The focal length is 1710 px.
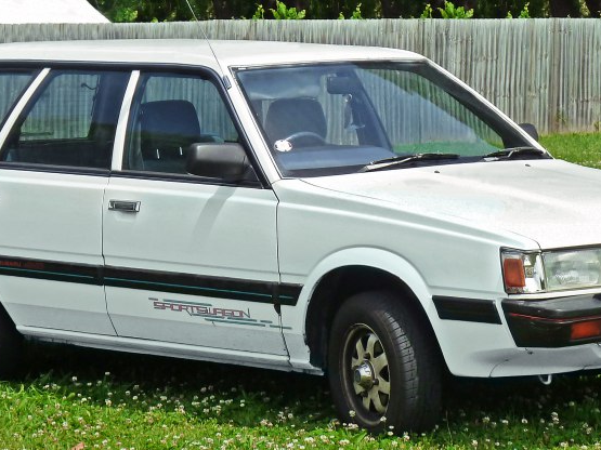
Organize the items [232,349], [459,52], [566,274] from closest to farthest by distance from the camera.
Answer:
[566,274]
[232,349]
[459,52]

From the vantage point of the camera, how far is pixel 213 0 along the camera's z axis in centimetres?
4351

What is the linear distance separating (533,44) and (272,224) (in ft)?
64.8

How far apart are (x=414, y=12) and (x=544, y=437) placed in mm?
35025

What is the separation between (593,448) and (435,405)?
619mm

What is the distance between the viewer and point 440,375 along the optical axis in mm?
6493

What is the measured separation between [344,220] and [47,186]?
5.62ft

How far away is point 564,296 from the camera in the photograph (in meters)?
6.03

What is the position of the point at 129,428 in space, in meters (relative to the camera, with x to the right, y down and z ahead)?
(-0.71, 0.84, 7.08)

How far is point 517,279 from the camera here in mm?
6008

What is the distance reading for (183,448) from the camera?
6660 millimetres

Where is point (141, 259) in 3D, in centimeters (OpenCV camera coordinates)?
(-68, 15, 731)

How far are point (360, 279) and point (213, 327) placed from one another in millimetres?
730

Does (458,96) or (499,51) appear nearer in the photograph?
(458,96)

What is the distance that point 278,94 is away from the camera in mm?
7291

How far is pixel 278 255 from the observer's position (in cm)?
683

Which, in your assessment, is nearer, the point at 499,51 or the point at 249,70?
the point at 249,70

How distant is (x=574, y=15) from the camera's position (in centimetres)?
4100

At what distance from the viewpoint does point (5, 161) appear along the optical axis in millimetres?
7987

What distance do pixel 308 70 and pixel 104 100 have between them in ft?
3.09

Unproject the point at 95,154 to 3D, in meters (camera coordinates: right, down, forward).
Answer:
(-0.91, -0.32, 7.64)

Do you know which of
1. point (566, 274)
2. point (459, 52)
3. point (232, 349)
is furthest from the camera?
point (459, 52)
